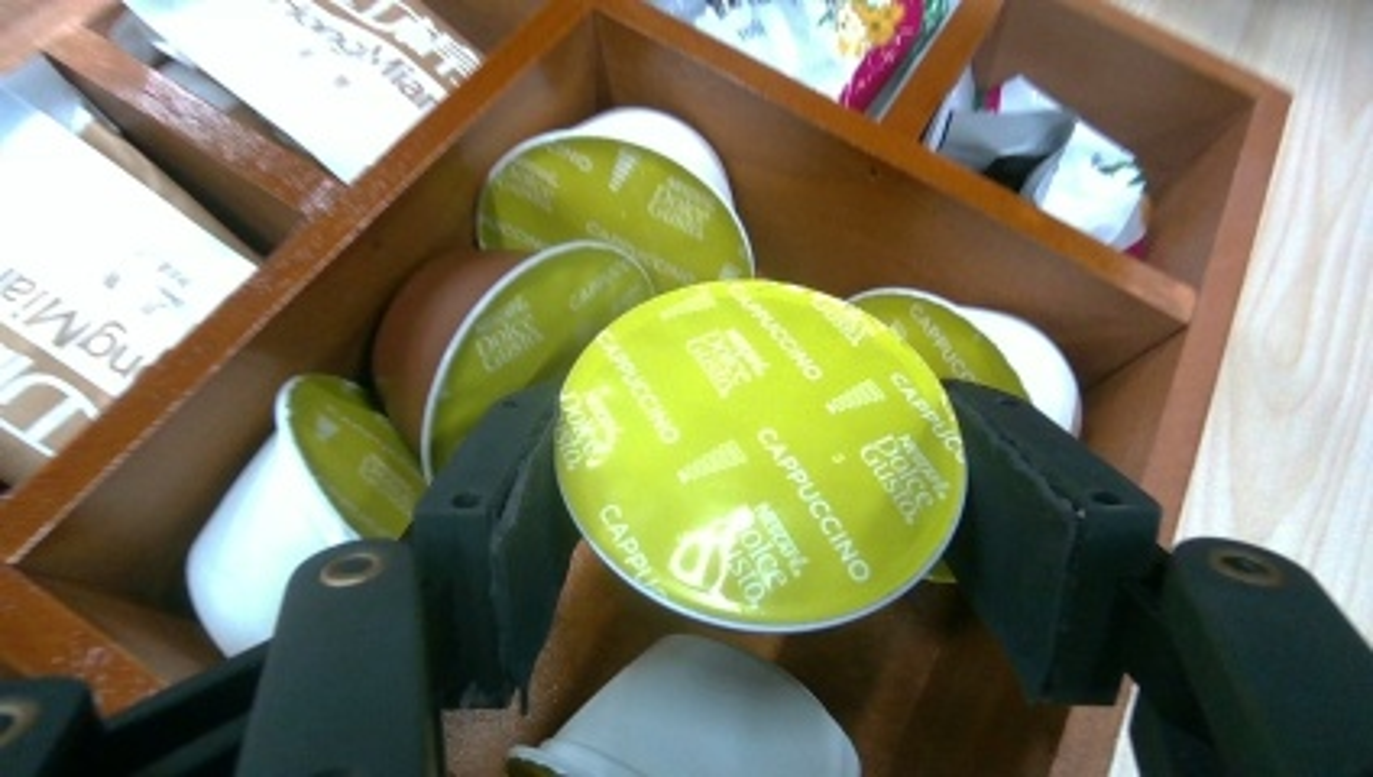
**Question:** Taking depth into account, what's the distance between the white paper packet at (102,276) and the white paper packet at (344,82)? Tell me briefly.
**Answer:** That's roughly 5.1 cm.

